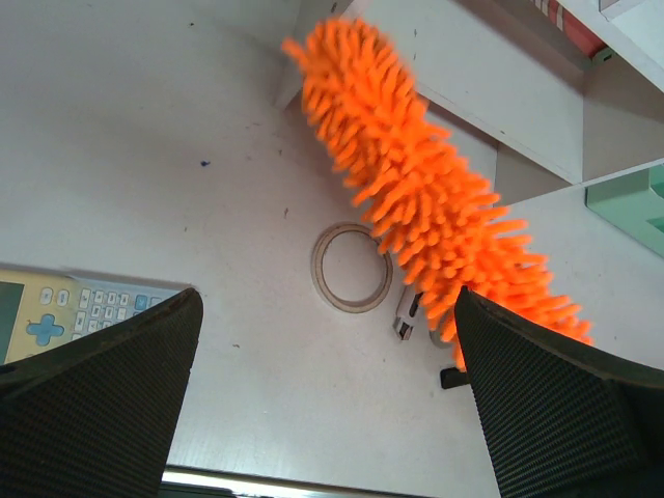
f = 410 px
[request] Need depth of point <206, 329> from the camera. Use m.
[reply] approx. 0.350 m
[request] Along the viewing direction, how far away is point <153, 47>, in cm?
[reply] approx. 36.9 cm
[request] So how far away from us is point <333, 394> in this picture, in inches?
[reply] approx. 15.5 in
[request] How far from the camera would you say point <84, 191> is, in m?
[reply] approx. 0.323 m
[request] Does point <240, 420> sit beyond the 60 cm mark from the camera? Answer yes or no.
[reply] no
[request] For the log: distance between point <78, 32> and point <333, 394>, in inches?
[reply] approx. 15.5 in
